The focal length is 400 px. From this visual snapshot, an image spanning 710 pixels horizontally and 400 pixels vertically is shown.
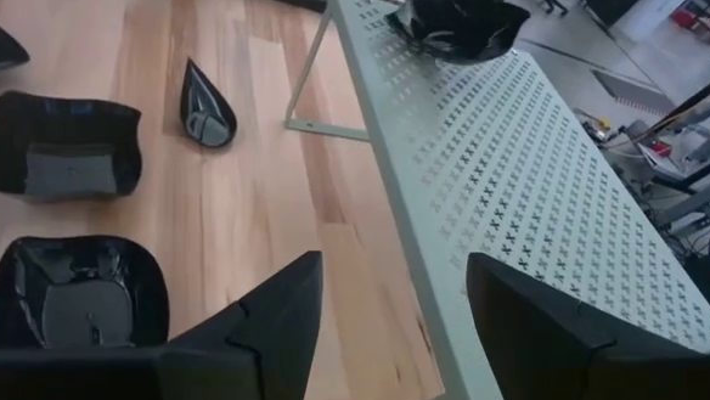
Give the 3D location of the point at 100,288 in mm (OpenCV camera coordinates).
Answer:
(-159, 55, 246)

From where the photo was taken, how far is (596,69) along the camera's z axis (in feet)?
12.72

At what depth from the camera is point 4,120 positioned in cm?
26.8

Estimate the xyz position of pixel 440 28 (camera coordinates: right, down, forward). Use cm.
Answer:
(6.4, -12.7, 29.2)

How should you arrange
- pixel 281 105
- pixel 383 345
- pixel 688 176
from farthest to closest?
pixel 688 176 → pixel 281 105 → pixel 383 345

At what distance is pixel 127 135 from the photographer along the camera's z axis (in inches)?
12.23

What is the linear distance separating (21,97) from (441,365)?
0.32 metres

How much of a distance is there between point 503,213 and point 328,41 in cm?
42.4

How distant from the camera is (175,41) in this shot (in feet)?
1.41

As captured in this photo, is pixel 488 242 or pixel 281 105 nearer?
pixel 488 242

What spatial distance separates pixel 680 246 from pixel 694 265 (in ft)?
1.30

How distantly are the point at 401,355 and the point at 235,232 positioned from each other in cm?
16.8

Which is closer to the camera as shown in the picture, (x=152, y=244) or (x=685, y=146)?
(x=152, y=244)

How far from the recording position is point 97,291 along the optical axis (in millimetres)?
245

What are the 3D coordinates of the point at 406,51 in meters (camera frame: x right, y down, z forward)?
(0.039, -0.112, 0.299)

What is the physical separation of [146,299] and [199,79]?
221 millimetres

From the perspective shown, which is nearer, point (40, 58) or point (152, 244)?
point (152, 244)

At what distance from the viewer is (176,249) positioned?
29.4 cm

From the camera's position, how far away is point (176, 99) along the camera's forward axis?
0.38m

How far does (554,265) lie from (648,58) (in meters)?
5.90

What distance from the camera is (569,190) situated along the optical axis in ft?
0.91

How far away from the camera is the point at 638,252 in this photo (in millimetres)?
267

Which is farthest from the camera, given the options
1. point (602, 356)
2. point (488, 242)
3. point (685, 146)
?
point (685, 146)
